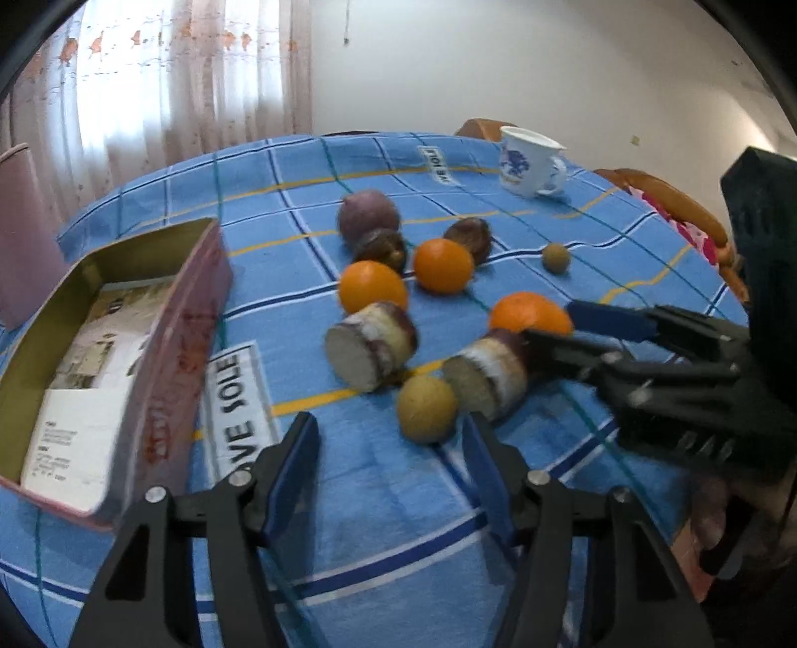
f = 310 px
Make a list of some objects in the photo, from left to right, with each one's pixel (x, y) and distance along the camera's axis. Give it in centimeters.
small brown round fruit: [359, 213]; 19.9 cm
orange fruit: [363, 283]; 15.5 cm
small brown round fruit: [385, 246]; 17.4 cm
small brown round fruit: [427, 406]; 11.1 cm
orange fruit: [441, 265]; 18.0 cm
small brown round fruit: [473, 234]; 21.0 cm
brown leather sofa: [486, 129]; 114.8 cm
white mug: [530, 167]; 35.6 cm
small brown round fruit: [556, 257]; 22.1 cm

